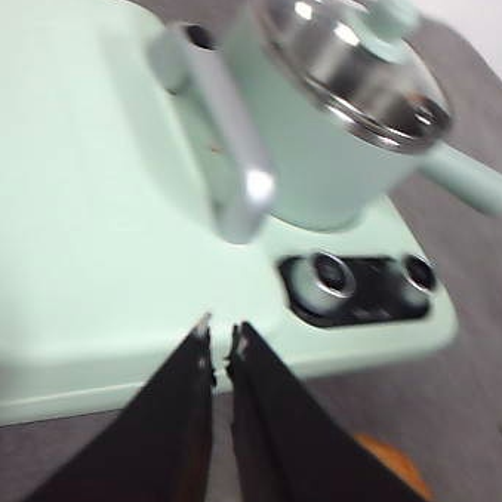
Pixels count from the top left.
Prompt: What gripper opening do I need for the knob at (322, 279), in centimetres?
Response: Close to 3.6 centimetres.

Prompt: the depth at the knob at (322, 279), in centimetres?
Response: 38.3 centimetres from the camera.

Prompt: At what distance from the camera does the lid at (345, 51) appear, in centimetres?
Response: Around 41.4 centimetres.

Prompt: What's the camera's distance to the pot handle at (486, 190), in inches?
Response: Looks like 19.0 inches.

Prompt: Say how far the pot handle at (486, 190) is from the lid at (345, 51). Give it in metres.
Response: It comes to 0.157 metres.

